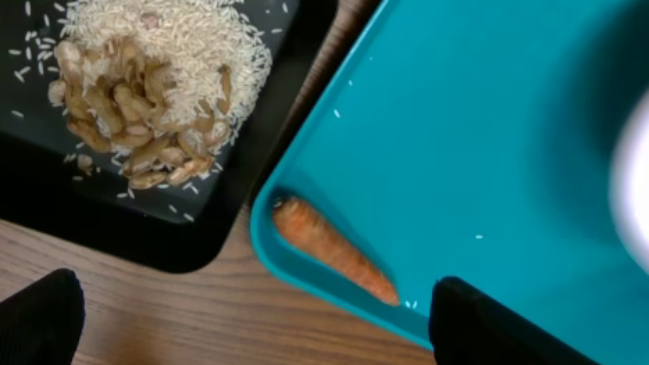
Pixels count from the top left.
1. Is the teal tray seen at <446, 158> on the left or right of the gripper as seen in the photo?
Right, judging by the image.
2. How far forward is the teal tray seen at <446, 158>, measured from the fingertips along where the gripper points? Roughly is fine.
8 inches in the pointing direction.
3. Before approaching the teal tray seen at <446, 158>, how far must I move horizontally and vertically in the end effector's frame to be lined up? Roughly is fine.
It's 5 inches right and 3 inches down in the gripper's frame.
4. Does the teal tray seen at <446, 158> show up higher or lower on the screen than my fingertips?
In the 2D image, the teal tray seen at <446, 158> appears higher than the fingertips.
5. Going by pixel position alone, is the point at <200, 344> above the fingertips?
No.
